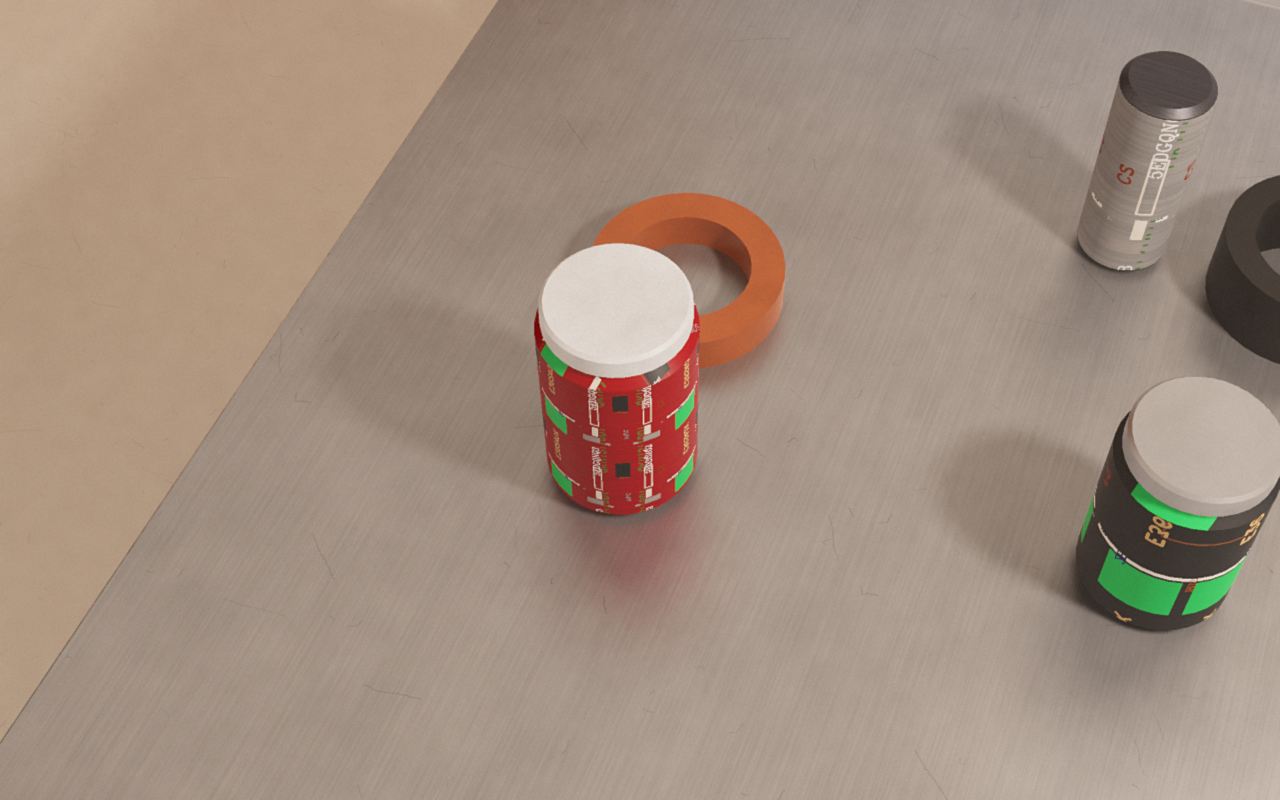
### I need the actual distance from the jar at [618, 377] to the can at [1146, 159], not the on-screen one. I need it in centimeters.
33.6

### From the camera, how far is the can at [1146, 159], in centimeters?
97.7

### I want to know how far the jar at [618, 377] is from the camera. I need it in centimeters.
86.0

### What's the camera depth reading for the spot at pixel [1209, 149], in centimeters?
111.4

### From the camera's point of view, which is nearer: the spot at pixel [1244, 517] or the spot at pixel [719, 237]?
spot at pixel [1244, 517]

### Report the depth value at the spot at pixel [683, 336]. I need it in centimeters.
86.4

